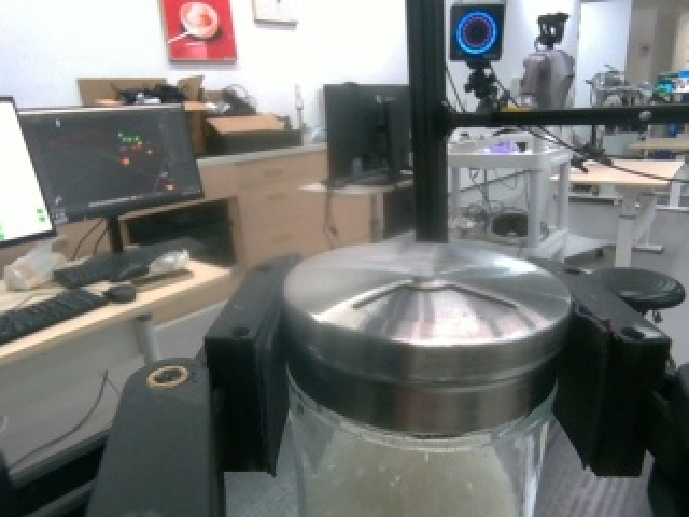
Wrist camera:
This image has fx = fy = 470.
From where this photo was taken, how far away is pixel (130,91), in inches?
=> 103.7 inches.
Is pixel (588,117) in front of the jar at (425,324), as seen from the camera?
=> No.
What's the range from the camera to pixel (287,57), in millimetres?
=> 3372 millimetres.
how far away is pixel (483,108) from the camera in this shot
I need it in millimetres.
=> 1236 millimetres.
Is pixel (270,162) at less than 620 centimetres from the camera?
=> Yes.
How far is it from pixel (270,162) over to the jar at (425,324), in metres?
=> 2.880 metres.
